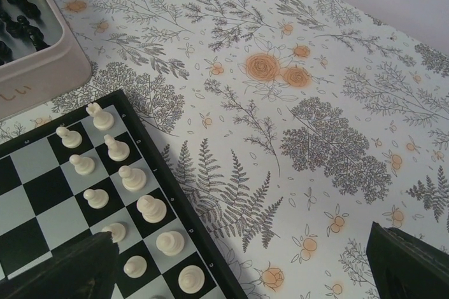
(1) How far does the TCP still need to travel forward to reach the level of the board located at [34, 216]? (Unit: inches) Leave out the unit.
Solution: 3.9
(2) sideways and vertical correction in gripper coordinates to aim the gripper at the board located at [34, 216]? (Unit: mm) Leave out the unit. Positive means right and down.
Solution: (-175, 73)
